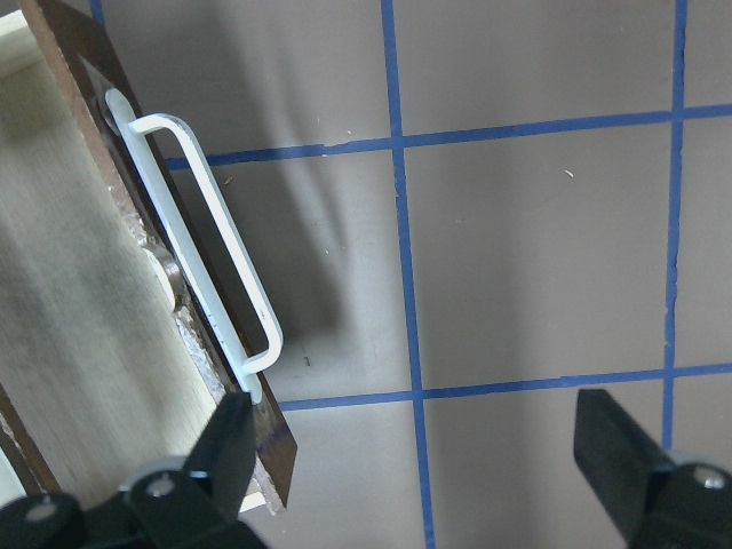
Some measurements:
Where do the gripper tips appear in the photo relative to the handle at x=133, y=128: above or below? Below.
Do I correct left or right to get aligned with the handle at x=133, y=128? Left.
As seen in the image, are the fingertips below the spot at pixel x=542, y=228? Yes.
